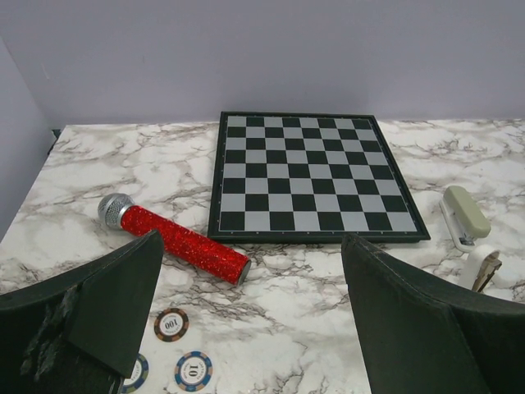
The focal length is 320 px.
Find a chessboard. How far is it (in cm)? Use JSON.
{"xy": [301, 178], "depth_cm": 52.7}
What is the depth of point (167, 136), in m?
0.623
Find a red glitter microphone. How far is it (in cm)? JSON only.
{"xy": [119, 213], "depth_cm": 43.5}
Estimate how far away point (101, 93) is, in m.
0.606
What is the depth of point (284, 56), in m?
0.587
